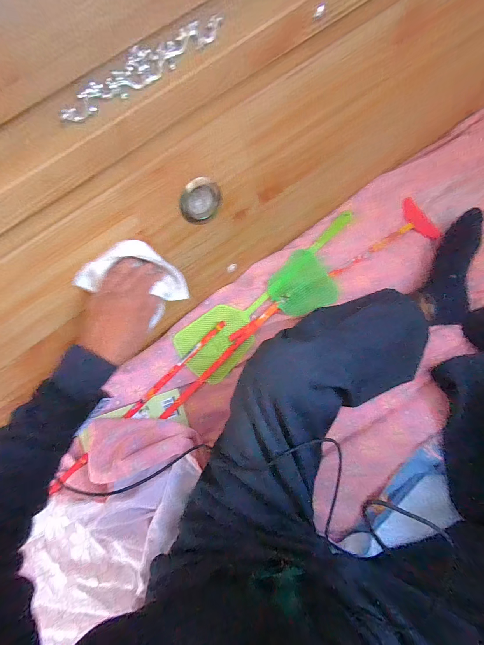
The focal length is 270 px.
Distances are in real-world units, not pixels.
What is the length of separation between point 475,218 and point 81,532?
3.260 ft

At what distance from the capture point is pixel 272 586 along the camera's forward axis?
13.56 inches

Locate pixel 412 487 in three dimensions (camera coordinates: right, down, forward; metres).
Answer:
(0.310, 0.300, 0.498)

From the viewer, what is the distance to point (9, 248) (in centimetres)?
33.9

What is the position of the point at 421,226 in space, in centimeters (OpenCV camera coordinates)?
(41.3, -22.1, 62.9)

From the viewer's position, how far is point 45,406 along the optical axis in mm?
345

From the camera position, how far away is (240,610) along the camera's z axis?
13.12 inches

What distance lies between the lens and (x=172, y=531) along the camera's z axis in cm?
48.7

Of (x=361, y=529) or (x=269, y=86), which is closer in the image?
(x=269, y=86)

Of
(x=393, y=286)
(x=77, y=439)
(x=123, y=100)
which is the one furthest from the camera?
(x=393, y=286)

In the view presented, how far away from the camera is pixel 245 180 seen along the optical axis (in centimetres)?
45.3

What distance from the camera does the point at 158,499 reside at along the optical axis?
19.89 inches

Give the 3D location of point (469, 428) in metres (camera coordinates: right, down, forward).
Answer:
(0.435, 0.203, 0.523)

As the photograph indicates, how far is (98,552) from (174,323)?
44.7 cm

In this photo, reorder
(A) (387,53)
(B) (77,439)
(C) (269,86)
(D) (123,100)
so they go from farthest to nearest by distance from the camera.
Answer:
(B) (77,439) > (A) (387,53) > (C) (269,86) > (D) (123,100)

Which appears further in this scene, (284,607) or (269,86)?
(269,86)

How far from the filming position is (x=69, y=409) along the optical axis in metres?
0.362

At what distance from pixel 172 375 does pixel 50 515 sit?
1.126ft

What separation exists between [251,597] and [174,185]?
1.835 feet

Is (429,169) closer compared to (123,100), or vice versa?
(123,100)

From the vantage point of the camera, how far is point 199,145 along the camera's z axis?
0.387 meters

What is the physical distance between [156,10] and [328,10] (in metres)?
0.230

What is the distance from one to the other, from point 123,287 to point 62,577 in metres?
0.545
